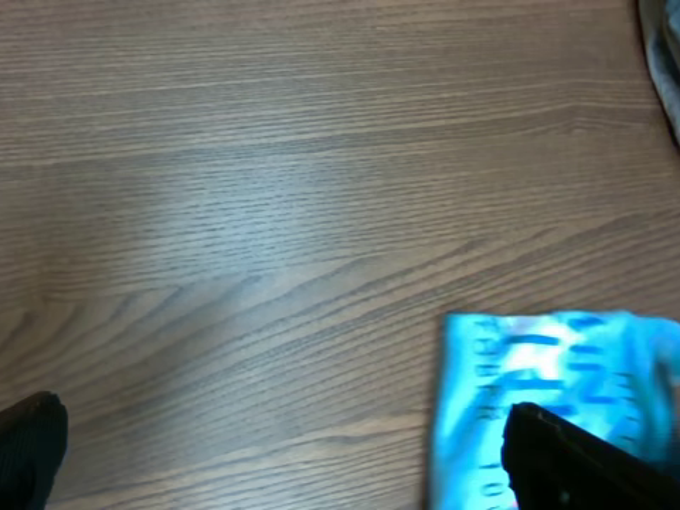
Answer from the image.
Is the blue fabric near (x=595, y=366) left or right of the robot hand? right
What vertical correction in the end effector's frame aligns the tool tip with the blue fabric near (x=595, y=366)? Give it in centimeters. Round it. down by 18cm
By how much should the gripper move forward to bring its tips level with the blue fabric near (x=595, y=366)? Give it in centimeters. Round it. approximately 23cm
